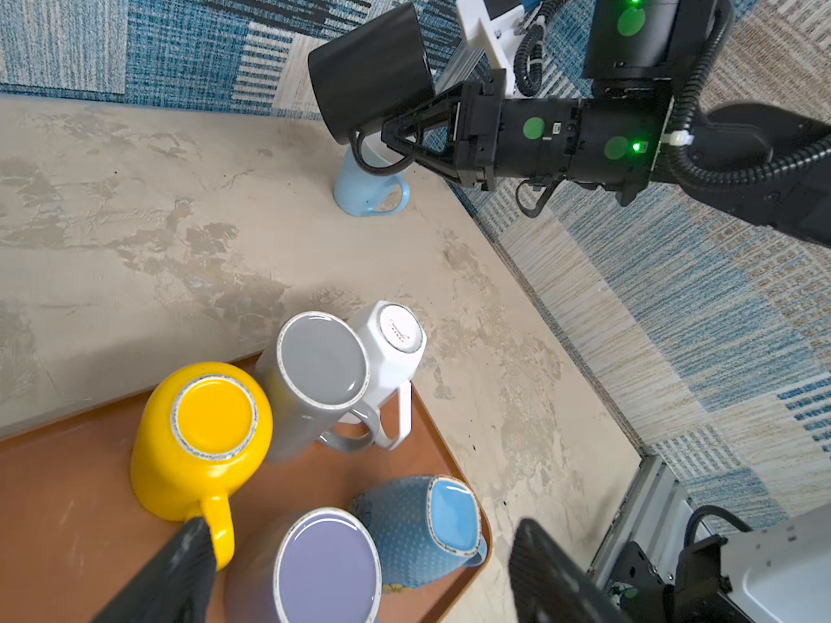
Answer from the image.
**Please identify whether the orange tray @ (48, 534) or the light blue mug @ (418, 514) is farther from the gripper's fingertips.**
The orange tray.

**If the robot picked up the yellow mug @ (207, 417), would it need to carry it left or right to reach the light blue mug @ (418, 514)?**
Right.

**In terms of the image's left and right, which way does the handle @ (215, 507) go to reach the orange tray @ (48, 534)?**
Left.

**Relative to the light blue mug @ (418, 514), is the yellow mug @ (207, 417) up or down in the image?**
Up.

